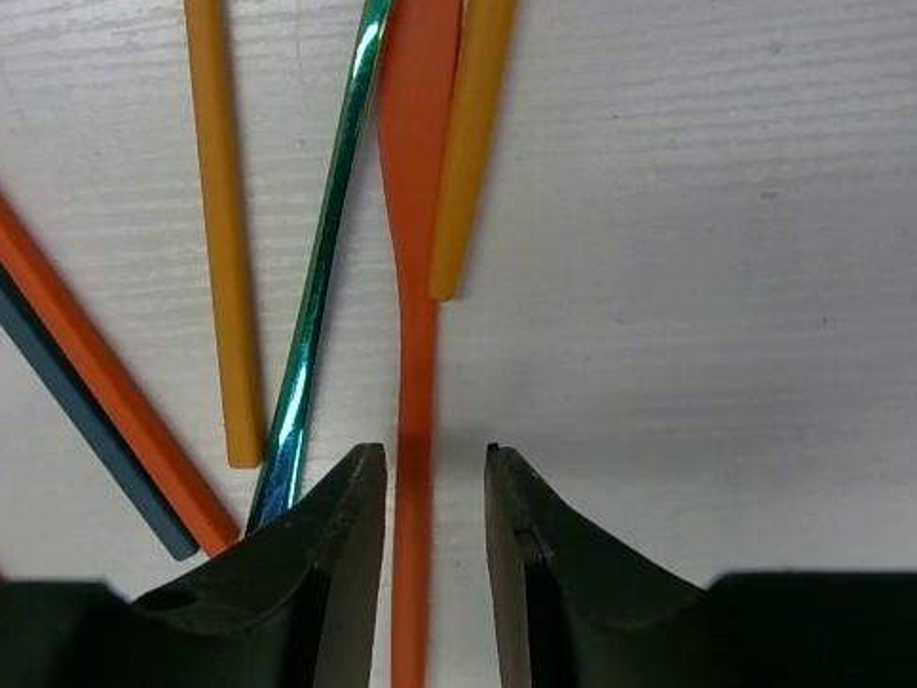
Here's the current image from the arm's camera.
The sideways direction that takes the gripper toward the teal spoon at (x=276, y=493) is left.
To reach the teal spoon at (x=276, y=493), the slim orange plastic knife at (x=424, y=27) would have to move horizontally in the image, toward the left.
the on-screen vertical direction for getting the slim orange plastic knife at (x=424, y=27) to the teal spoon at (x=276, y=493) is down
